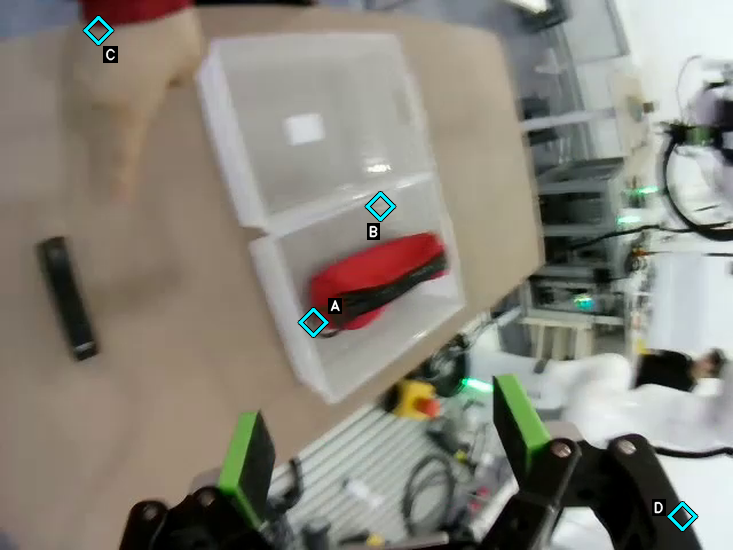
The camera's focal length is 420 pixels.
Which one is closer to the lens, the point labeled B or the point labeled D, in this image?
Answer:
The point labeled D
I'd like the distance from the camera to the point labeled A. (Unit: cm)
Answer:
55.8 cm
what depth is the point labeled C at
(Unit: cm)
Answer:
31.5 cm
